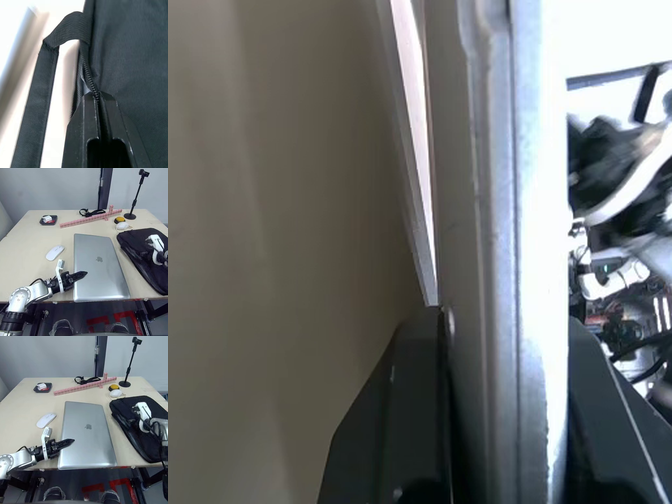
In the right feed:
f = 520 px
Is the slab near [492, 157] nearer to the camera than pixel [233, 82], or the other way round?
The slab near [492, 157]
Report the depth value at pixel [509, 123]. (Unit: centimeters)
5.6cm
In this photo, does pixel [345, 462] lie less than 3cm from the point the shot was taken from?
No
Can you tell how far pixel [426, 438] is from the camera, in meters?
0.060m
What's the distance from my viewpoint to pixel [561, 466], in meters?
0.059m
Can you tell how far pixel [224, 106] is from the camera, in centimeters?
11.3cm
